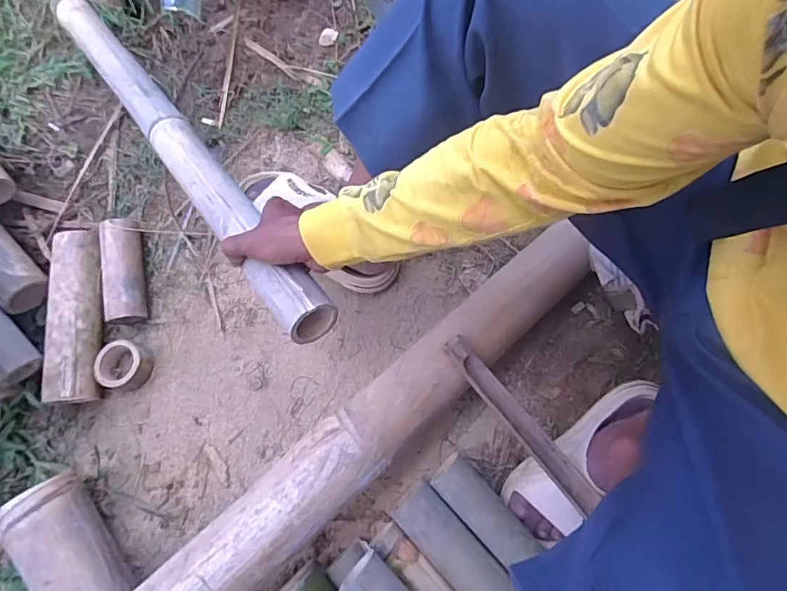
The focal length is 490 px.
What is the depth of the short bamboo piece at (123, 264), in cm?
71.2
